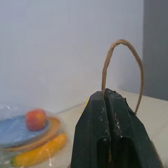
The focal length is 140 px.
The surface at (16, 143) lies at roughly 37 centimetres from the camera.
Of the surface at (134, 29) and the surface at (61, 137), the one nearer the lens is the surface at (61, 137).
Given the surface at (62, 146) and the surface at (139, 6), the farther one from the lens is the surface at (139, 6).
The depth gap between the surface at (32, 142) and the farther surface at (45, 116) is 9 centimetres.
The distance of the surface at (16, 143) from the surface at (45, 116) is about 12 centimetres.
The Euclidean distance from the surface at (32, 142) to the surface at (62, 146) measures 8 centimetres.
